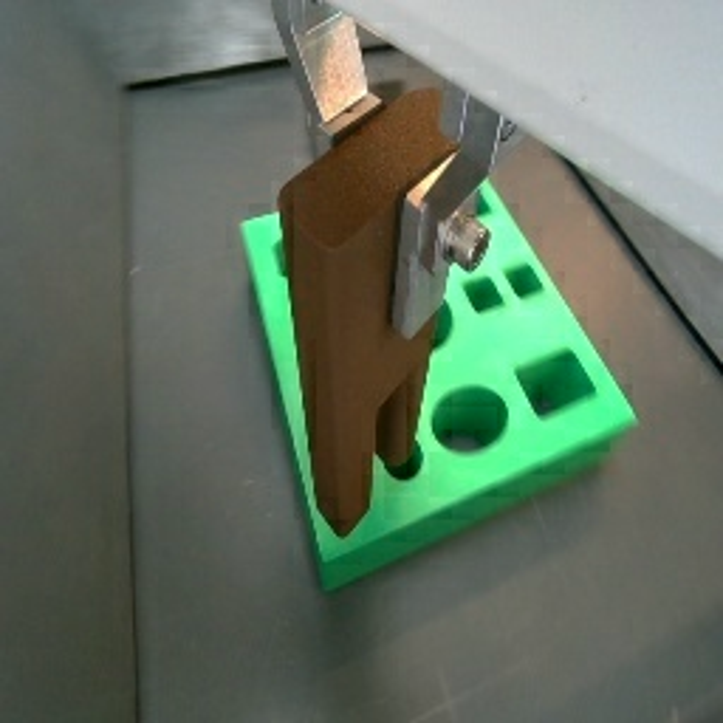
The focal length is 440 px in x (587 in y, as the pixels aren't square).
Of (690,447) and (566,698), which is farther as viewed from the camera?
(690,447)

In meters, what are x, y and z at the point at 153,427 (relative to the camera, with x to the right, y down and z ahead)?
(-0.154, 0.037, 0.341)

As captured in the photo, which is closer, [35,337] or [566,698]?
[566,698]

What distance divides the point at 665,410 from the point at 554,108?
38.1 centimetres

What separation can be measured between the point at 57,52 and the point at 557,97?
564 millimetres

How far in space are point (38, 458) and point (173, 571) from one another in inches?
3.89

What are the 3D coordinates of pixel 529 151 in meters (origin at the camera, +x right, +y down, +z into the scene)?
(0.212, -0.193, 0.529)

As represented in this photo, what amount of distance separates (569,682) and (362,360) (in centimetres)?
23.0

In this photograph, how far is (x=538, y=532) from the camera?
0.32m

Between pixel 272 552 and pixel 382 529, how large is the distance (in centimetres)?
8.6

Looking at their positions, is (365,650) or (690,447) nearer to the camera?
(365,650)

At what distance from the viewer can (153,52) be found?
54.5 cm

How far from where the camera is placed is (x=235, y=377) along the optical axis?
36.5 cm

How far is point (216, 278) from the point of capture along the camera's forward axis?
41.4 centimetres

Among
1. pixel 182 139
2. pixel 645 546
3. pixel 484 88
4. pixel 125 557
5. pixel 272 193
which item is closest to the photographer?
pixel 484 88

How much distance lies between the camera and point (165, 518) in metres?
0.31

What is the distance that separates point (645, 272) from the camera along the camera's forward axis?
1.453ft

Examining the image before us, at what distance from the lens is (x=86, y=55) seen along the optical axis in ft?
1.65

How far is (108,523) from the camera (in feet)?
0.95

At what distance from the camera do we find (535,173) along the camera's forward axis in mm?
509

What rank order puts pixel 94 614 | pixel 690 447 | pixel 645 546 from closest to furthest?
pixel 94 614 < pixel 645 546 < pixel 690 447

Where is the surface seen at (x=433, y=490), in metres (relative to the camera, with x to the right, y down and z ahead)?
(0.050, 0.059, 0.275)

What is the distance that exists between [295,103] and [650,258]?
0.42 metres
